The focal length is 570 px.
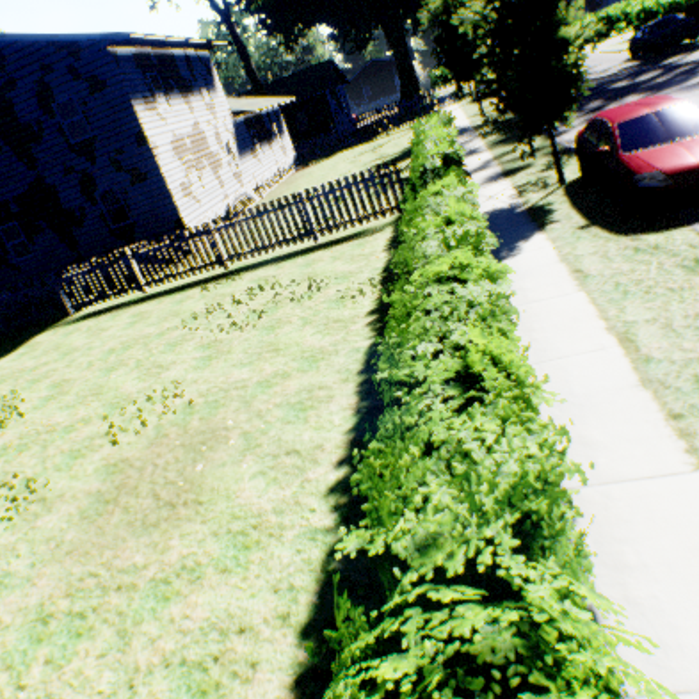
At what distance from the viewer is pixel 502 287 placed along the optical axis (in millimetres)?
5187

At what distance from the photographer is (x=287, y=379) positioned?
9219mm

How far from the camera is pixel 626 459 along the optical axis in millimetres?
5290

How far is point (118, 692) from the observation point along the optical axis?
192 inches

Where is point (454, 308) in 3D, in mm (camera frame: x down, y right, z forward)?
(-405, 966, 5394)

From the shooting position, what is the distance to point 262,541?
599cm

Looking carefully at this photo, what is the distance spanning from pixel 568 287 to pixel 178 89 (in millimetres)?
21216

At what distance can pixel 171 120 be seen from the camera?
884 inches

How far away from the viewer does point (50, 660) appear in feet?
17.9

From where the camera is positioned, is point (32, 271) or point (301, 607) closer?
point (301, 607)

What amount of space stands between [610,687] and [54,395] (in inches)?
494

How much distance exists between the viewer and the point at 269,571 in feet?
18.3

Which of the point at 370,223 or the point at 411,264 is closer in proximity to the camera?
the point at 411,264

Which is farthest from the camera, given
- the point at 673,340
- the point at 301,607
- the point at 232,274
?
the point at 232,274

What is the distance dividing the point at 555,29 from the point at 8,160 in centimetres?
2046

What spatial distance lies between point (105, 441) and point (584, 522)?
7.44 m

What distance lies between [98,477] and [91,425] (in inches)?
82.8

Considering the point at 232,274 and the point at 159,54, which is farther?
the point at 159,54

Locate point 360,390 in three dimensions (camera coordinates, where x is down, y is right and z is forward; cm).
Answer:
(55, 12, 814)

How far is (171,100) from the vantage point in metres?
22.8

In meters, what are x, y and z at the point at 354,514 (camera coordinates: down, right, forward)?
(1.64, 0.03, 5.91)

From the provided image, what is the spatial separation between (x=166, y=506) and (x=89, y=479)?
1996 millimetres

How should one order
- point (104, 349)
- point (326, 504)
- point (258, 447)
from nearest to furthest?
1. point (326, 504)
2. point (258, 447)
3. point (104, 349)
